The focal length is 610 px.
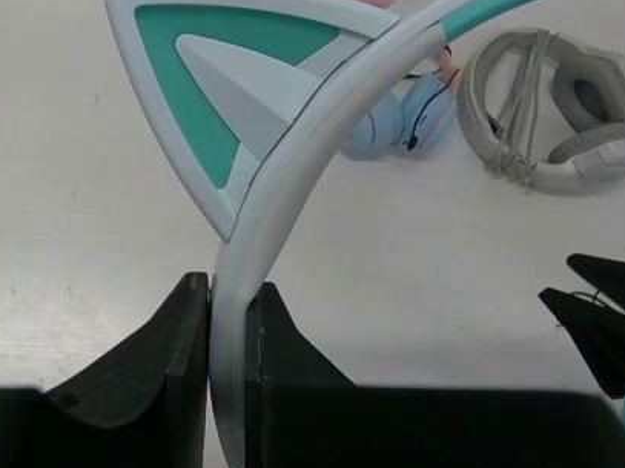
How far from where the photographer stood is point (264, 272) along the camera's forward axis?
0.427 feet

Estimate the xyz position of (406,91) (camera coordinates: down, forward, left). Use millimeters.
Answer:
(-155, 663, -100)

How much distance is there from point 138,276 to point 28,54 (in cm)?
26.3

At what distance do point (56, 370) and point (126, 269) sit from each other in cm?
11.3

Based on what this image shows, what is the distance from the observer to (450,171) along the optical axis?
2.328 feet

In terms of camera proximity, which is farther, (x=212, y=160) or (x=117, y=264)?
(x=117, y=264)

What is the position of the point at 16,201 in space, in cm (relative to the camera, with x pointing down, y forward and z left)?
(-3.1, 55.9, 28.7)

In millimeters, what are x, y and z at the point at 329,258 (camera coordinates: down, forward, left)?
(25, 639, -16)

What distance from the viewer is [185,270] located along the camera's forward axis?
1.940 ft

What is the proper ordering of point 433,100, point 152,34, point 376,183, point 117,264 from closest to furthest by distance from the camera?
1. point 152,34
2. point 117,264
3. point 433,100
4. point 376,183

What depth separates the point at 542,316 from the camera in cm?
69.7

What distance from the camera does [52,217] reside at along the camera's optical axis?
22.27 inches

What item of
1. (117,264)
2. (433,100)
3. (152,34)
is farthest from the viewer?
(433,100)

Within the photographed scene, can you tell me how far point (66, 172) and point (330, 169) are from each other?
27.8 centimetres

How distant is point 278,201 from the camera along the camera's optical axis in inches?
4.74

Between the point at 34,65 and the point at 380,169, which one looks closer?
the point at 34,65

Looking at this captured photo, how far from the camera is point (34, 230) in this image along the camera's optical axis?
557 mm

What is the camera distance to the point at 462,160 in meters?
0.718

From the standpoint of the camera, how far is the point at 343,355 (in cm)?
61.7

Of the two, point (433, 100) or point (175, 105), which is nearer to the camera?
point (175, 105)

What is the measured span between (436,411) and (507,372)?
67.6 cm

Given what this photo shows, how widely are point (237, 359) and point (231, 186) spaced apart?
4.0 cm

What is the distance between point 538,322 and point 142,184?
1.496ft
